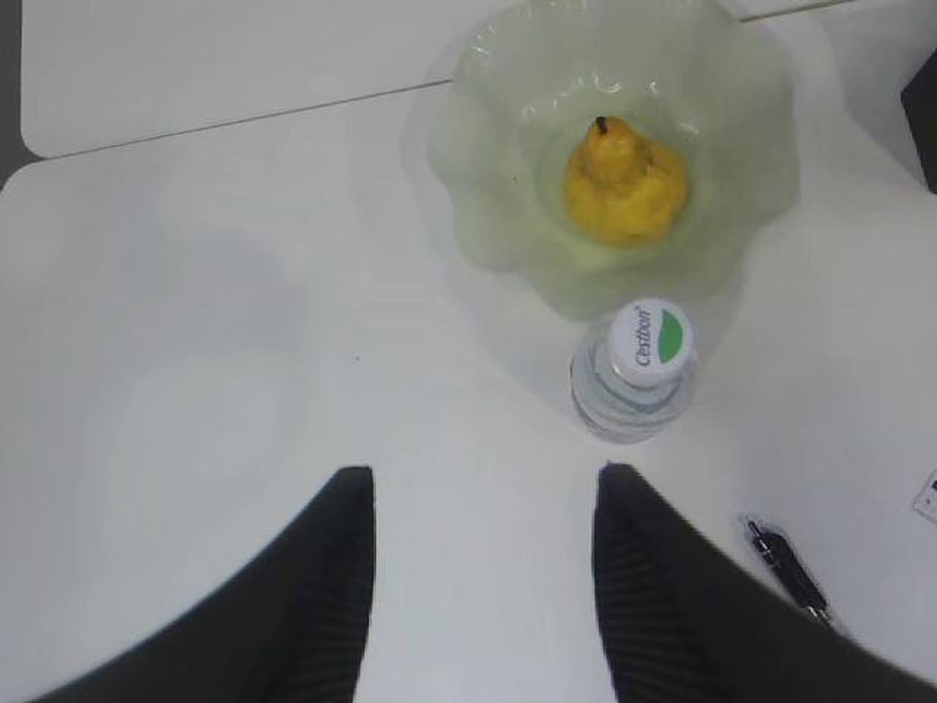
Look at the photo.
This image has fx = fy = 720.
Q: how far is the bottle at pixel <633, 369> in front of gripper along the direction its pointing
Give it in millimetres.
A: Approx. 153 millimetres.
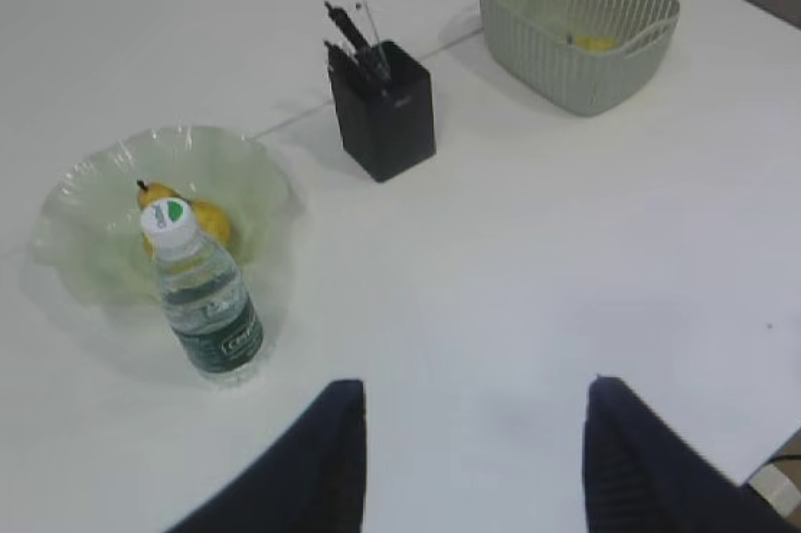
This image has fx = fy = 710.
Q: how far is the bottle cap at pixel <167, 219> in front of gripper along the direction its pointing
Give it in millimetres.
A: Approx. 331 millimetres.
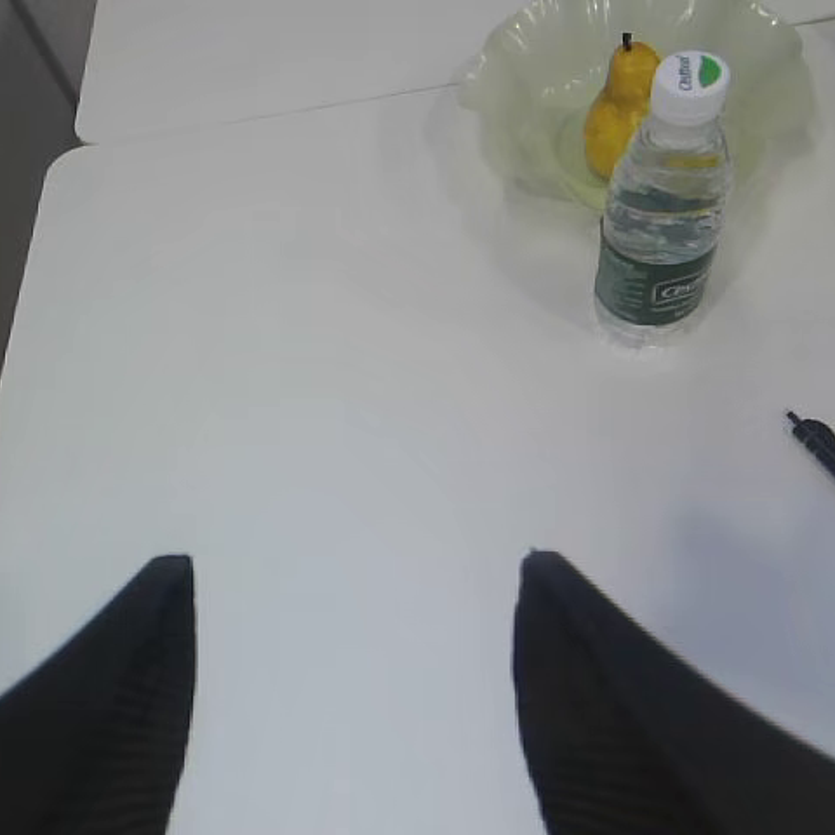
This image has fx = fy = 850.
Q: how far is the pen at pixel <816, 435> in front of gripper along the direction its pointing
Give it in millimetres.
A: Approx. 319 millimetres.
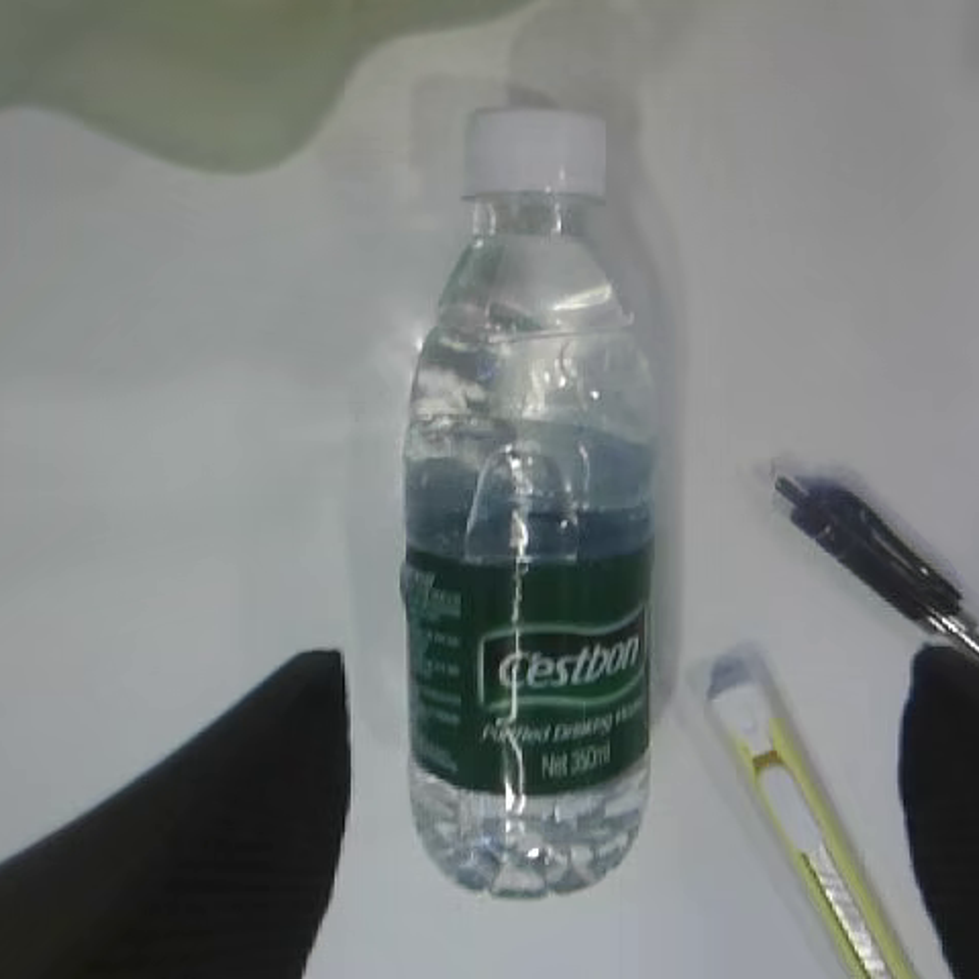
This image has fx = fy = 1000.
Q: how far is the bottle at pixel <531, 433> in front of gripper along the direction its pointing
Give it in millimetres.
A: Approx. 104 millimetres.
